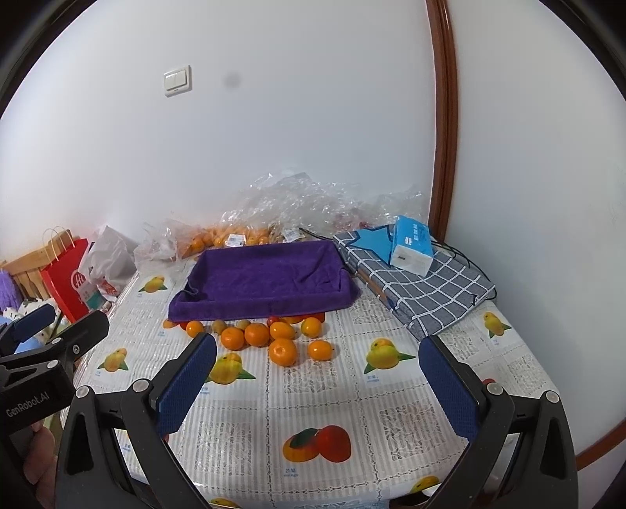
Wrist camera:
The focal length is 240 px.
Prompt: Checking: how far is the surface at [415, 230] from my camera right now? Measure in inches. Leave out the unit.
Response: 20.9

Prompt: Which of the surface at [426, 282] or the surface at [435, 250] is the shorter distance from the camera?
Response: surface at [426, 282]

Prompt: Checking: how far is the surface at [298, 203] from my camera right now? Measure in inches. Leave out the unit.
Response: 26.3

Prompt: distance camera the surface at [121, 166]
Measure in inches. Leave out the unit.
Response: 21.6

Prompt: I'm trying to tell which is farther from the camera, the surface at [368, 464] or the surface at [292, 196].
Response: surface at [292, 196]

Prompt: What's the length of the vector from the surface at [435, 250] to the surface at [292, 196]? Measure in inches. Leave out the unit.
Response: 16.6

